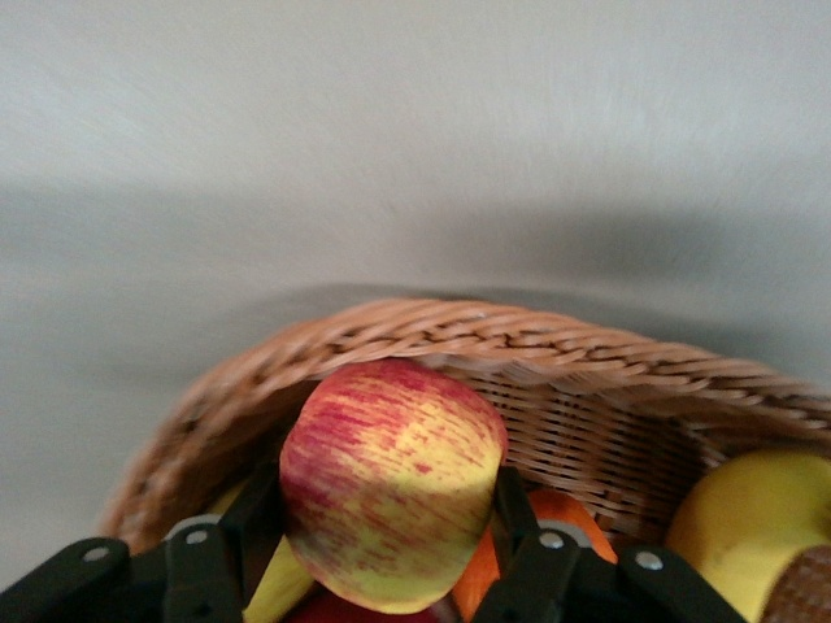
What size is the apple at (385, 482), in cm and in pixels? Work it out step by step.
True size: about 6.9 cm
Edge pixels: (334, 592), (438, 372)
Size in the image = sqrt((438 - 334)^2 + (592 - 372)^2) = 243 px
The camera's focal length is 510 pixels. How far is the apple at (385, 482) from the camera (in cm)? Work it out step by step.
Distance from the camera = focal length * true size / size in the image = 510 * 6.9 / 243 = 14.5 cm
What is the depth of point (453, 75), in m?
0.20
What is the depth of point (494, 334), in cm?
16.5
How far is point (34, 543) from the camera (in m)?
0.24
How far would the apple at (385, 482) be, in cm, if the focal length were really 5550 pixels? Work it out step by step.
Distance from the camera = focal length * true size / size in the image = 5550 * 6.9 / 243 = 157.6 cm
